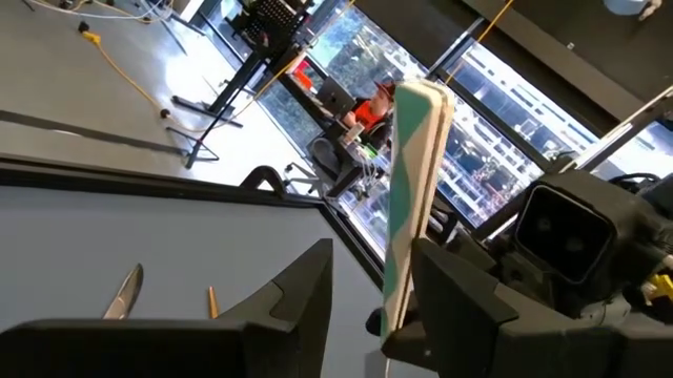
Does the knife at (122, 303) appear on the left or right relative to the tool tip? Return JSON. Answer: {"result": "left"}
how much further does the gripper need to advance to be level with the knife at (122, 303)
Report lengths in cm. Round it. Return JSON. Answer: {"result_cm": 13}
